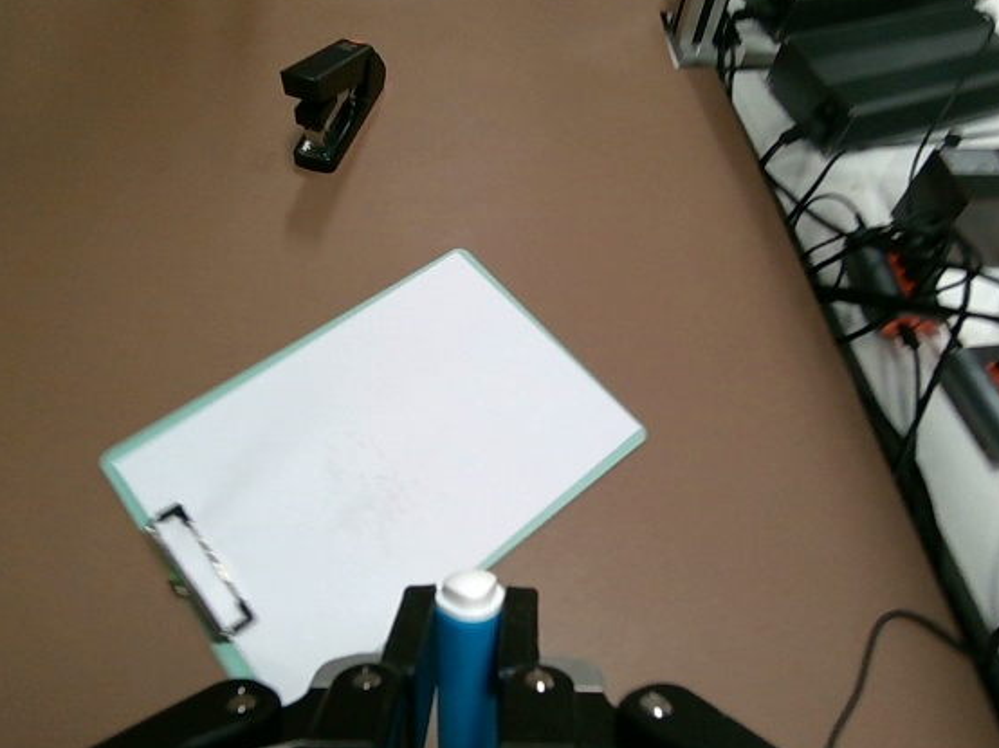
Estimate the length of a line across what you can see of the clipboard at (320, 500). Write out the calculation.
Physical span ≈ 31.0 cm
Endpoints: (176, 590), (564, 349)
Apparent span = √((564 - 176)² + (590 - 349)²) = 457 px
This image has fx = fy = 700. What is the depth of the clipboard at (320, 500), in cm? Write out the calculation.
Distance = focal length × physical span / apparent span = 700 × 31.0 / 457 = 47.5 cm
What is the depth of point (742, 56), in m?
0.761
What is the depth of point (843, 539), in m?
0.481
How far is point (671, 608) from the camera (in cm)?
44.7
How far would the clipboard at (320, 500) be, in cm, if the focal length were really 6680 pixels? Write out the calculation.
Distance = focal length × physical span / apparent span = 6680 × 31.0 / 457 = 453.1 cm
